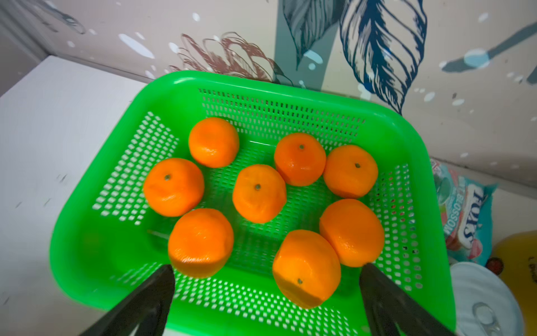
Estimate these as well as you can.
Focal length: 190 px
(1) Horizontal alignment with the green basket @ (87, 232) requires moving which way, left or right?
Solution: Left.
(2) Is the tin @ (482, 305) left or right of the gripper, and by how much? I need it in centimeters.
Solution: 22.2 cm right.
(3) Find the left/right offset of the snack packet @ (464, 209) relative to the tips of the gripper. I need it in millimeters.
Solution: 279 mm right.
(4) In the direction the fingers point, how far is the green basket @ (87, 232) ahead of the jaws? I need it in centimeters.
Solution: 8.0 cm.
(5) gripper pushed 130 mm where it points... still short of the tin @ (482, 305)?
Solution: No.
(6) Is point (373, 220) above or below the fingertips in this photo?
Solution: Above.
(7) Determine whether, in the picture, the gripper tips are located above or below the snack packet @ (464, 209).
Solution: Below.
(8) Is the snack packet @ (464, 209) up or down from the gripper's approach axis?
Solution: Down.
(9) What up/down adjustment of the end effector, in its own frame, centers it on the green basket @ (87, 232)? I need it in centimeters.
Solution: 5.5 cm down.
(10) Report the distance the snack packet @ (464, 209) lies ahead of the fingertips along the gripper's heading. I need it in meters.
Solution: 0.152 m.
